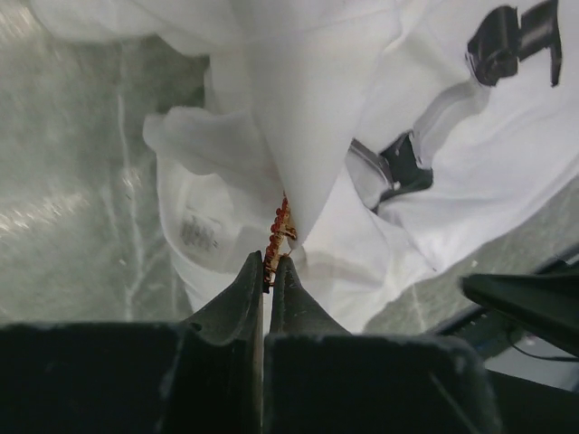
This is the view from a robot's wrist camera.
What's the range from the camera to the surface at (370, 268)? Use a full sentence.
Answer:
Looking through the camera, the surface at (370, 268) is about 29.2 centimeters away.
What's the range from the camera to the surface at (92, 23)? Use a full sentence.
Answer:
Looking through the camera, the surface at (92, 23) is about 15.9 centimeters away.
What's the range from the camera to the surface at (181, 135)? Use a full sentence.
Answer:
Looking through the camera, the surface at (181, 135) is about 17.8 centimeters away.
What's the range from the camera to the surface at (370, 391)? Use a full sentence.
Answer:
Looking through the camera, the surface at (370, 391) is about 3.0 centimeters away.
What's the range from the camera to the surface at (242, 271)? Use a full sentence.
Answer:
Looking through the camera, the surface at (242, 271) is about 11.8 centimeters away.
What's the range from the camera to the surface at (500, 222)? Use a full sentence.
Answer:
Looking through the camera, the surface at (500, 222) is about 38.7 centimeters away.
